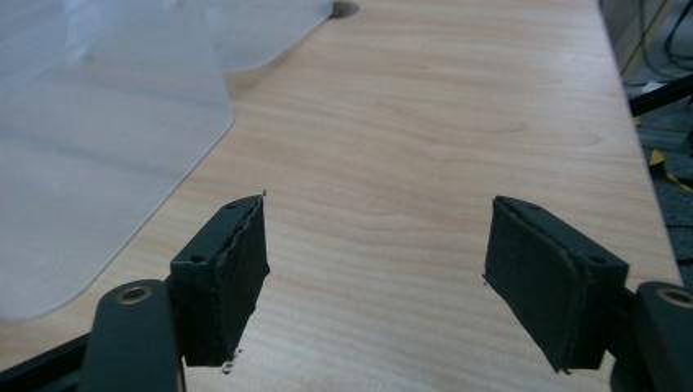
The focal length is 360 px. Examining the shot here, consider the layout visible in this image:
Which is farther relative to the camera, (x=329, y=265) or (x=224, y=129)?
(x=224, y=129)

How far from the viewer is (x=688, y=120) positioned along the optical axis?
3.340 ft

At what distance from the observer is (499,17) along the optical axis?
1.112 ft

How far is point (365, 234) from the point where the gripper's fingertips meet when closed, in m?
0.07

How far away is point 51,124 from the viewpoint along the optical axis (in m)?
0.14

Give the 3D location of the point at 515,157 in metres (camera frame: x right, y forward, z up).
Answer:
(0.101, 0.210, 0.023)

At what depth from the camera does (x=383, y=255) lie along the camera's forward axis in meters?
0.17

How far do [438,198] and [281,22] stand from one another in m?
0.23

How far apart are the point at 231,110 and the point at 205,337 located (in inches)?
8.04

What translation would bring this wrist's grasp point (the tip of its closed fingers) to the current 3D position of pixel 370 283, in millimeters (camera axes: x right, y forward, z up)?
(2, 49, -33)

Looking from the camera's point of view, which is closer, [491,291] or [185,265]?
[185,265]

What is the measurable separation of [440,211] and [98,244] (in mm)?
178

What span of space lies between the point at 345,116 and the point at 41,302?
0.640 ft

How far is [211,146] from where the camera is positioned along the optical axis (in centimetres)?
23.4

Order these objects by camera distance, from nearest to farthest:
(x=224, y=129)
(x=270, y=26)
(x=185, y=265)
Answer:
(x=185, y=265), (x=224, y=129), (x=270, y=26)

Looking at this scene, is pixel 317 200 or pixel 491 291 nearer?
pixel 491 291

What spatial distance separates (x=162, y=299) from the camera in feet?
0.21

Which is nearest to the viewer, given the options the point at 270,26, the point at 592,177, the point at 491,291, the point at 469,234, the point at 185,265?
the point at 185,265

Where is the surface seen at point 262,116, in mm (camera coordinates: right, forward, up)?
(-60, 253, 56)

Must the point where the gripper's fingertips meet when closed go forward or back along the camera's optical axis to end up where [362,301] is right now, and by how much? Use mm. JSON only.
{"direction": "forward", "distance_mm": 43}

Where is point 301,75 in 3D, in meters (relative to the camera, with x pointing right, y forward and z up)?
(-0.036, 0.288, 0.097)

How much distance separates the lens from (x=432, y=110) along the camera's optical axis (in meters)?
0.25

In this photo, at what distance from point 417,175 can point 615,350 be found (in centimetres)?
14.5

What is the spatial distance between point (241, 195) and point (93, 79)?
87mm

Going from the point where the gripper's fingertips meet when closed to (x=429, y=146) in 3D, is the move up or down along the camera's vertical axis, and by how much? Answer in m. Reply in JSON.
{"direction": "up", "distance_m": 0.037}

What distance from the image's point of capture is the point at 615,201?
184 millimetres

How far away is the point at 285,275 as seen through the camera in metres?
0.17
